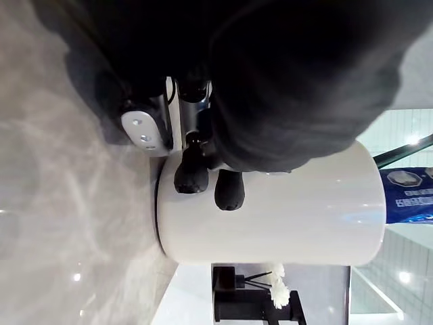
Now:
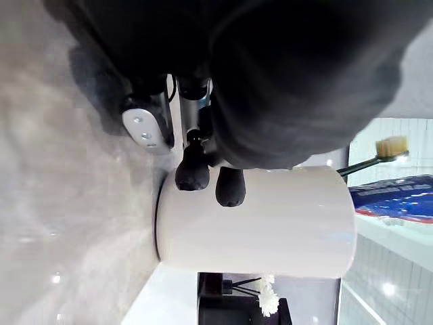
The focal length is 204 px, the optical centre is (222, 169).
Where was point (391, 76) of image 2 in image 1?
on the gripper
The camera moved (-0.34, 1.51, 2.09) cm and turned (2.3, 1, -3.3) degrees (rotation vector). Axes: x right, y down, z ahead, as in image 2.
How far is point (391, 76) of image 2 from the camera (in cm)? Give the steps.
Match in image 1: it moves with the camera, so can't triangulate
Depth ≈ 5.1 cm
